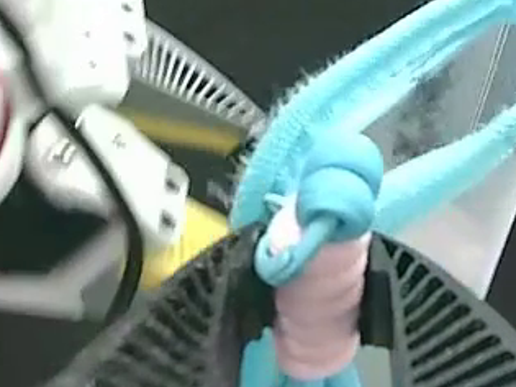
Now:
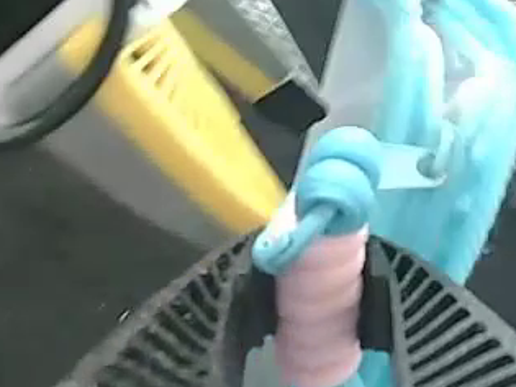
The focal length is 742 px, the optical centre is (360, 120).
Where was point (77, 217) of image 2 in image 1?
hidden
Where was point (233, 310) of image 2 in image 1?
on the gripper
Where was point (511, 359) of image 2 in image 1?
on the gripper
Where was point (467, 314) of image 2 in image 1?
on the gripper
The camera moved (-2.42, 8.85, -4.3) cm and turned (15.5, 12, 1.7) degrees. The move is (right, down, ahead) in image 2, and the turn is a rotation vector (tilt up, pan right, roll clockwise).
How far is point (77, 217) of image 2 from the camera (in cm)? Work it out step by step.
Same point in image 1: hidden, so can't triangulate
Depth by eye ~ 34.3 cm
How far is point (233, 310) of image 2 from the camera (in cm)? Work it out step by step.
Same point in image 1: it moves with the camera, so can't triangulate
Depth by eye ~ 10.5 cm
